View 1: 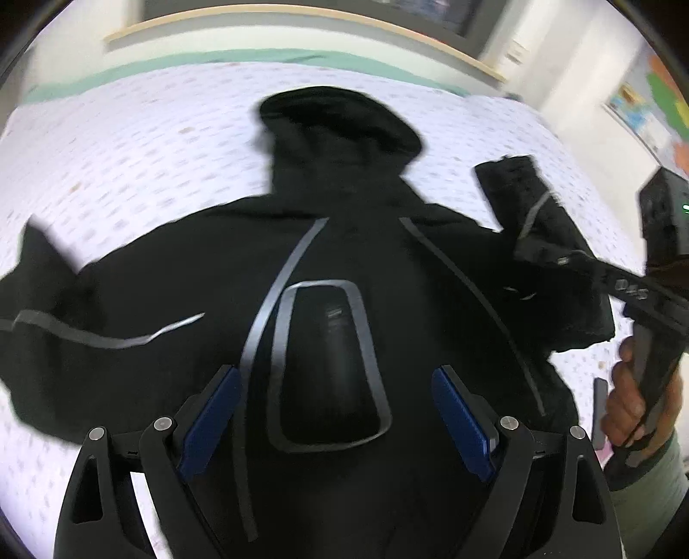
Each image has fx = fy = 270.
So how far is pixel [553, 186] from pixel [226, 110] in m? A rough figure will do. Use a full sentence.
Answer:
The distance of pixel [553, 186] from pixel [226, 110] is about 0.83 m.
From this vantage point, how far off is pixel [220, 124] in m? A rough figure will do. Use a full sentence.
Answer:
Pixel [220, 124] sits 0.38 m from the camera.
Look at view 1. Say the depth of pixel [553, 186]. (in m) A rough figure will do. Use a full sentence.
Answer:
The z-distance from the camera to pixel [553, 186] is 0.52 m.
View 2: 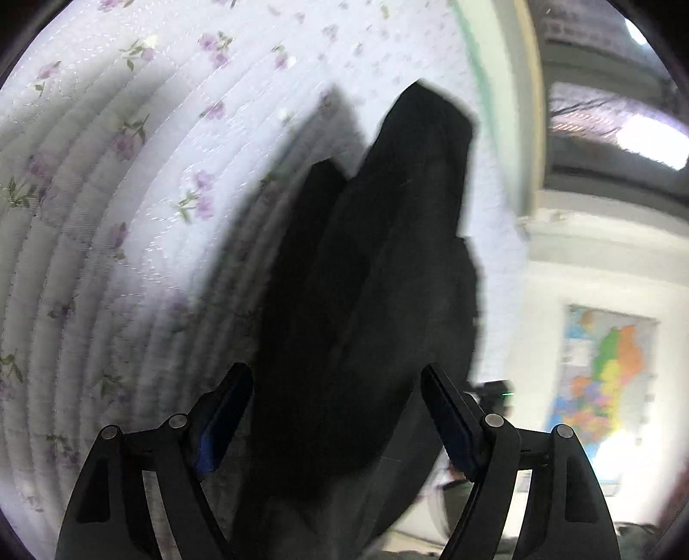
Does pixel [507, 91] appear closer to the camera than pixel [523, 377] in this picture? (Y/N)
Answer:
Y
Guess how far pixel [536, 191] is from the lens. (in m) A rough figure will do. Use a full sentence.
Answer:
Pixel [536, 191] lies at roughly 0.74 m from the camera.
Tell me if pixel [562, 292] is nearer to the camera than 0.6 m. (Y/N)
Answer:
N
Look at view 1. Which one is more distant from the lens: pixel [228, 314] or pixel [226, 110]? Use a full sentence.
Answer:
Seen from the camera, of pixel [228, 314] and pixel [226, 110] the further one is pixel [226, 110].
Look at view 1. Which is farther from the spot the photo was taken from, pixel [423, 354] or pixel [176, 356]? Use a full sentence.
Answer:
Of pixel [423, 354] and pixel [176, 356], the one with the larger depth is pixel [423, 354].
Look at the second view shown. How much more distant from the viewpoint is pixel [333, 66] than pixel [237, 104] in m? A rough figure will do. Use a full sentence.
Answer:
Taking pixel [237, 104] as the reference, pixel [333, 66] is farther away by 0.04 m.
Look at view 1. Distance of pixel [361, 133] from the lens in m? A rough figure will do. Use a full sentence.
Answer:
The distance from the camera to pixel [361, 133] is 0.39 m.
